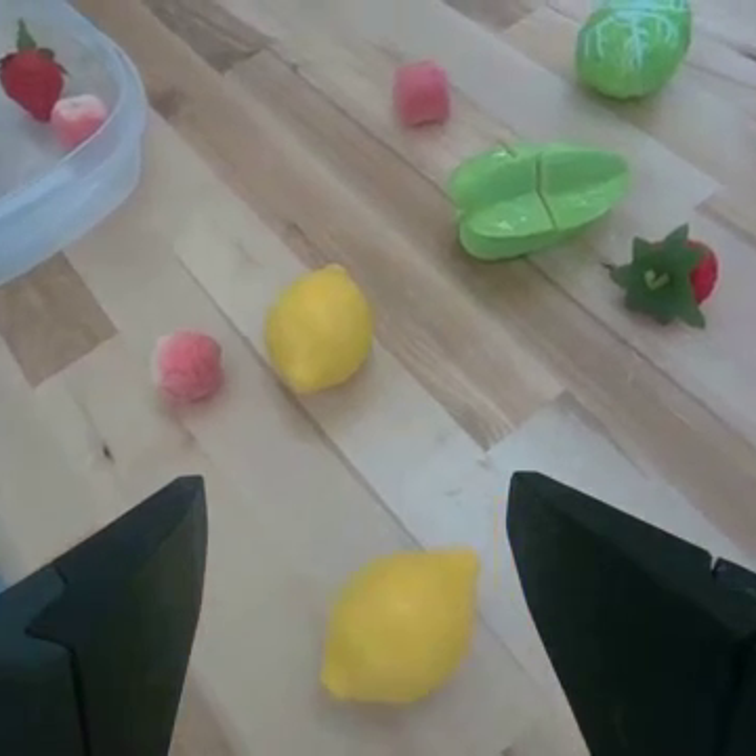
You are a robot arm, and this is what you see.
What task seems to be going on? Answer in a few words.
Picking up toy food
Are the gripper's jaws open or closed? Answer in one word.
Open
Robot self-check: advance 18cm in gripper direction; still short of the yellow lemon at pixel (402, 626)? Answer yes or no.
No
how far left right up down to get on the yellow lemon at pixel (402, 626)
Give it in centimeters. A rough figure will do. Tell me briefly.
Needs 2cm to the right and 9cm down to point at the yellow lemon at pixel (402, 626).
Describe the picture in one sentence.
A gripper is held over a wooden surface scattered with toy fruits and vegetables, with a clear plastic container holding a few items at the upper left.
